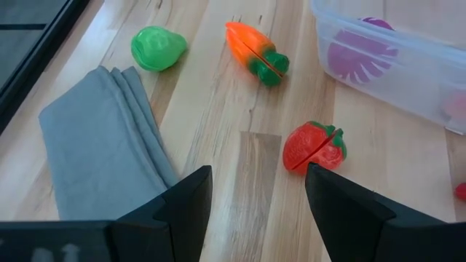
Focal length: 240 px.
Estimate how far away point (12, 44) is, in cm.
204.0
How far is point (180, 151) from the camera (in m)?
0.24
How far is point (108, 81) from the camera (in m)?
0.28
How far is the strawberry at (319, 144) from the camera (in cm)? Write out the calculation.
Actual size ≈ 4.6 cm
Opposite edges: (283, 152), (343, 140)
Size in the image = √((343 − 283)² + (152 − 140)²) = 61 px
Distance from the camera = focal length × actual size ÷ size in the image = 240 × 4.6 ÷ 61 = 18.1 cm
